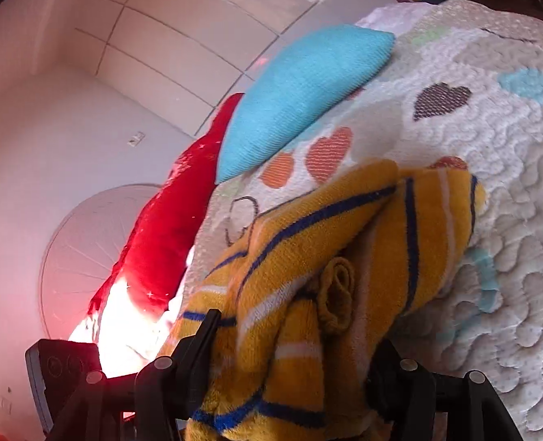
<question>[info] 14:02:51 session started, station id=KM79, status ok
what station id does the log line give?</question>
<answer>the station id is KM79.</answer>
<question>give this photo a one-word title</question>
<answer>laundry</answer>
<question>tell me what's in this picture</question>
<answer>a black gripper is at a bunched-up striped cloth on a bed, with a couple of cushions along the far side.</answer>
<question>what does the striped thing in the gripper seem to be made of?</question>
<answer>it seems to be made of soft fabric.</answer>
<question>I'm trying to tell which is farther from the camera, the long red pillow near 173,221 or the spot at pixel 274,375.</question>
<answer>the long red pillow near 173,221</answer>
